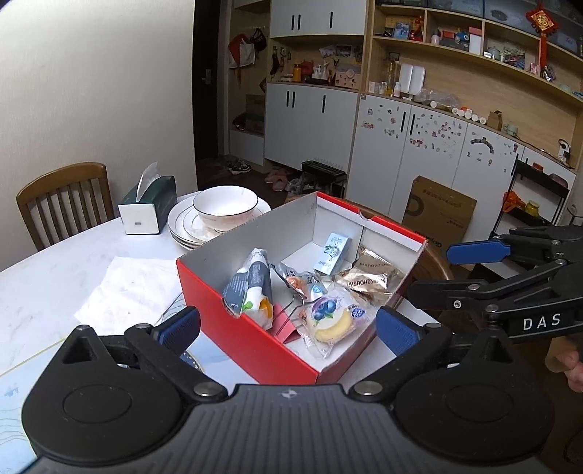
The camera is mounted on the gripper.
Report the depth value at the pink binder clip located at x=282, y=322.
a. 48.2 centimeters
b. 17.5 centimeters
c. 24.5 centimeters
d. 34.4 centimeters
d. 34.4 centimeters

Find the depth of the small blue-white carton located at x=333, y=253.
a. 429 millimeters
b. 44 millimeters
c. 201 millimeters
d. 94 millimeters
a. 429 millimeters

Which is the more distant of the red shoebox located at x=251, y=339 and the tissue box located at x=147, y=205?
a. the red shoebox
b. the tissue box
b. the tissue box

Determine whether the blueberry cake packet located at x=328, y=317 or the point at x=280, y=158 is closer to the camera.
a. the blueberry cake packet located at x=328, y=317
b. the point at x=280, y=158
a. the blueberry cake packet located at x=328, y=317

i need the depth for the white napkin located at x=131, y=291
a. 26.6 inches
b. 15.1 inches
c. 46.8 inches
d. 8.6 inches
b. 15.1 inches

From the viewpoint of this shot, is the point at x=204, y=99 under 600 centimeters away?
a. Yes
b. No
a. Yes

